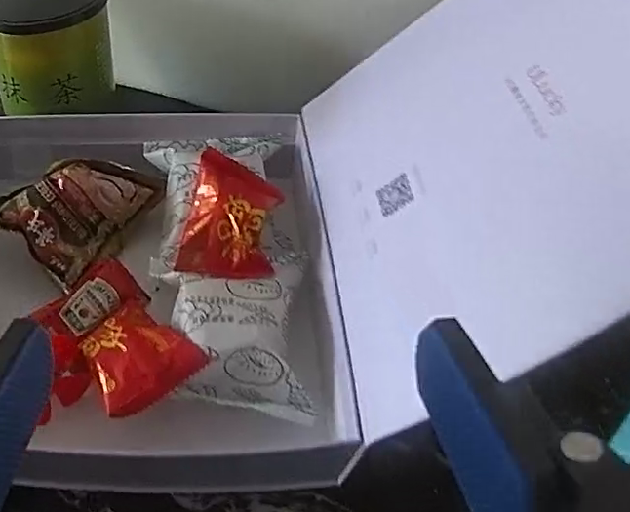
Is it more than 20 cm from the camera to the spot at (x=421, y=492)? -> Yep
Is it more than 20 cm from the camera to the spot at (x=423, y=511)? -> Yep
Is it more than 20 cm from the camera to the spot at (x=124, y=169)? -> Yep
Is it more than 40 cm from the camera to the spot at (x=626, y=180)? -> Nope
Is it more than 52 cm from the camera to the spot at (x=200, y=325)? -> Nope
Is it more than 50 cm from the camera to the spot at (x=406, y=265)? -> Nope
